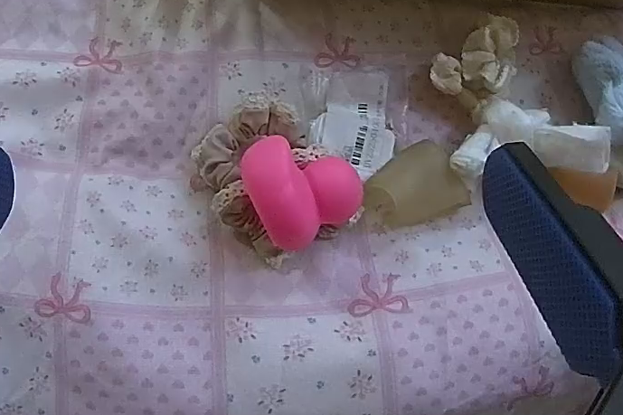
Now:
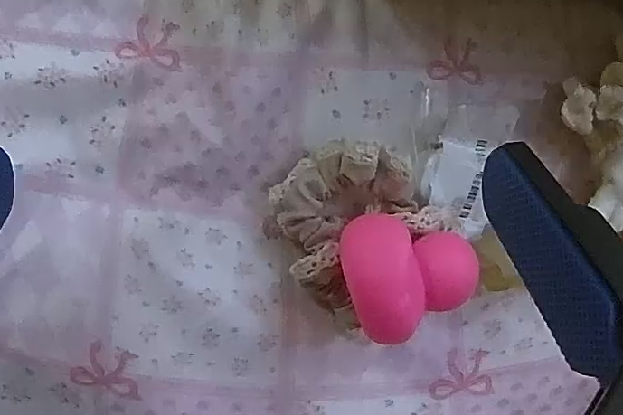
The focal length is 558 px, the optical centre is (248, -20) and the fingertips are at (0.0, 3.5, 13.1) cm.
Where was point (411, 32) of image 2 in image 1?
[298, 33]
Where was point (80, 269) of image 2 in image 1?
[46, 216]
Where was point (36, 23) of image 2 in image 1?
[15, 45]
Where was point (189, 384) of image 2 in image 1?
[135, 308]
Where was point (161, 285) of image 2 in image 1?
[109, 226]
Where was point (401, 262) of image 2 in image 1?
[290, 175]
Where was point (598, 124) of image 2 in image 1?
[467, 84]
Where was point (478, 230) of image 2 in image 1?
[370, 173]
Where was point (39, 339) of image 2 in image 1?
[11, 277]
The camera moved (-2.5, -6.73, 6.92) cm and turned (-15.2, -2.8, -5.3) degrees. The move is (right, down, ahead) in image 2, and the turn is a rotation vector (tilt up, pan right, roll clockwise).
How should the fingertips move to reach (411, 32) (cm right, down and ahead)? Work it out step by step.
In image 1: (298, 33)
Lens distortion: small
With the camera's turn undone = (298, 33) rotated by (15.2, 2.8, 5.3) degrees = (328, -110)
Parallax in y = -110 − 32 = -142 px
Pixels from centre = -110 − (-20) = -90 px
Depth = (focal length × move down − pixels from centre × move ahead) ÷ parallax = (558 × (-6.73) − (-90) × 6.92) ÷ (-142) = (-3755.34 − (-622.8)) ÷ (-142) = -3132.54 ÷ (-142) = 22.1 cm
Right of the camera ≈ 6.7 cm
Down from the camera ≈ 2.1 cm
From the fingertips = (right, down, depth) − fingertips = (6.7, 2.1, 22.1) − (0.0, 3.5, 13.1) = (6.7, -1.4, 9.0) cm
Would the fingertips close on that exact spot? no
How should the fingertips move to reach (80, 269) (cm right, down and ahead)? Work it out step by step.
In image 1: (46, 216)
Lens distortion: large, but it has little effect on this depth
With the camera's turn undone = (46, 216) rotated by (15.2, 2.8, 5.3) degrees = (76, 37)
Parallax in y = 37 − 269 = -232 px
Pixels from centre = 37 − (-20) = 57 px
Depth = (focal length × move down − pixels from centre × move ahead) ÷ parallax = (558 × (-6.73) − 57 × 6.92) ÷ (-232) = (-3755.34 − 394.44) ÷ (-232) = -4149.78 ÷ (-232) = 17.9 cm
Right of the camera ≈ -6.2 cm
Down from the camera ≈ 10.7 cm
From the fingertips = (right, down, depth) − fingertips = (-6.2, 10.7, 17.9) − (0.0, 3.5, 13.1) = (-6.2, 7.2, 4.8) cm
Would the fingertips close on that exact spot? no
